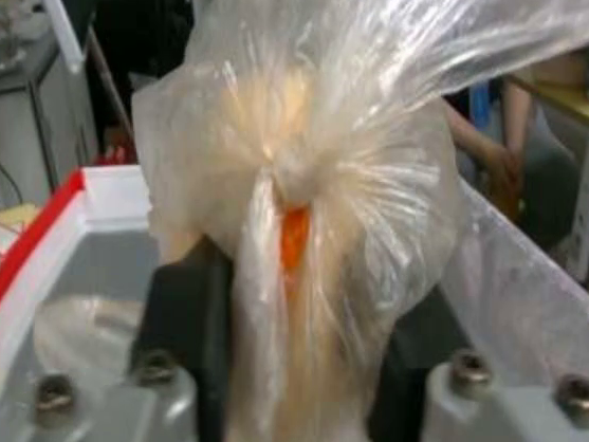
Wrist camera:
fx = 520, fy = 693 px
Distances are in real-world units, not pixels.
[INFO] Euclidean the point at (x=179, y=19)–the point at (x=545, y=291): 1.76 m
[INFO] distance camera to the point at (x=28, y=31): 1.77 m
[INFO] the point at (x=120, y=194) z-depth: 0.30 m
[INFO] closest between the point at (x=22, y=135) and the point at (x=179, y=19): the point at (x=22, y=135)
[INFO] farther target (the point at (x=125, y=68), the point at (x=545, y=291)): the point at (x=125, y=68)
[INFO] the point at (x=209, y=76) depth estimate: 0.12 m
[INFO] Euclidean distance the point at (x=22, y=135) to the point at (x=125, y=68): 0.94 m
